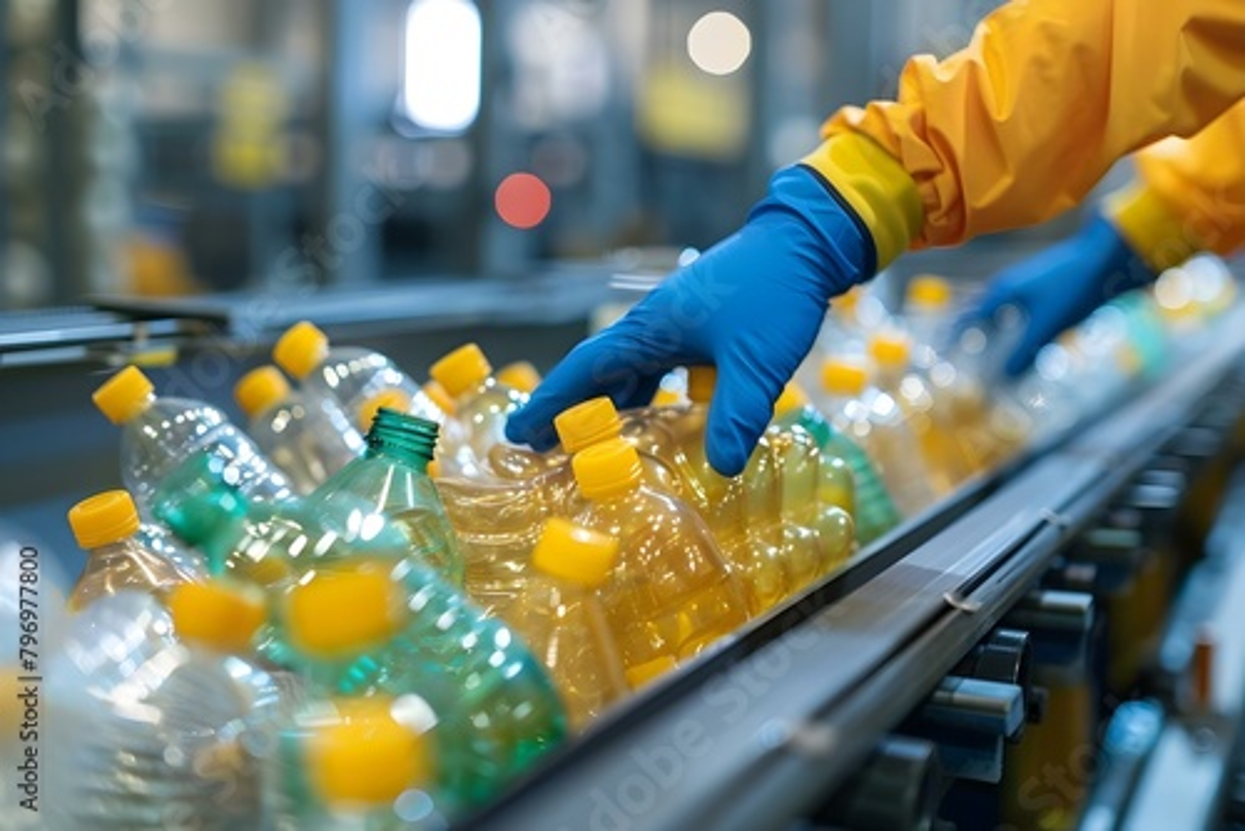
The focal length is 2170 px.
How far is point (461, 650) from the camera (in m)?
0.761
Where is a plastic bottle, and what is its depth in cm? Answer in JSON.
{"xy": [417, 653], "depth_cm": 75.9}
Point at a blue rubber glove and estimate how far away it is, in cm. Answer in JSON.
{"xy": [723, 319], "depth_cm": 97.0}
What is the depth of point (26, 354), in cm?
103.6
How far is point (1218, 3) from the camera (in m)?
1.009
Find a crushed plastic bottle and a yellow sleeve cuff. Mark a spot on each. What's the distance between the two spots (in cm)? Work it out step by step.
Crushed plastic bottle: at (180, 439), depth ≈ 98.1 cm
Yellow sleeve cuff: at (872, 190), depth ≈ 101.6 cm
Difference across the image ≈ 33.7 cm
Depth difference = 101.6 - 98.1 = 3.5 cm
Straight-line distance = √(difference across the image² + depth difference²) = √(33.7² + 3.5²) = 33.9 cm
